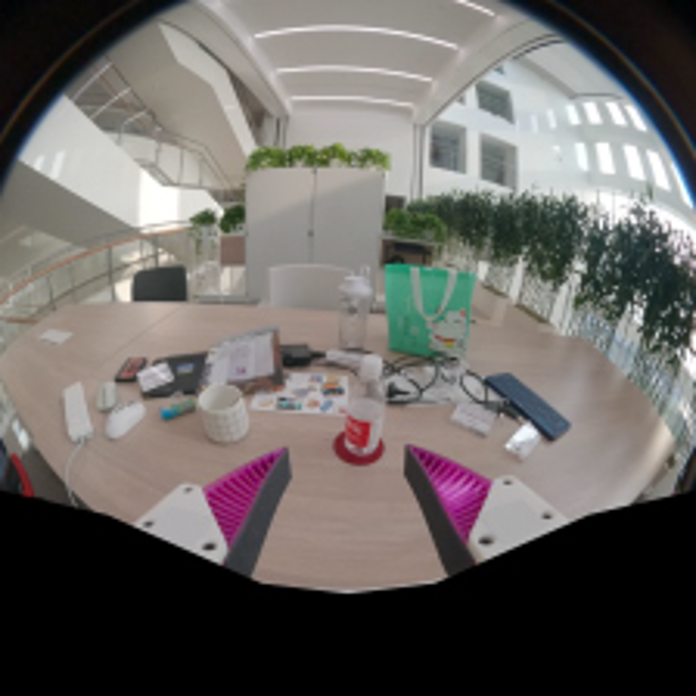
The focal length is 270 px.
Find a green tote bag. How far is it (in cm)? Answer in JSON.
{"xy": [430, 309], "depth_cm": 69.7}
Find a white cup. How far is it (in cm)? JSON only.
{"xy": [234, 421], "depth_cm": 40.7}
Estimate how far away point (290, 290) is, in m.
1.126
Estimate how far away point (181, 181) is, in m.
3.476
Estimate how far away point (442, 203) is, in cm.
419.9
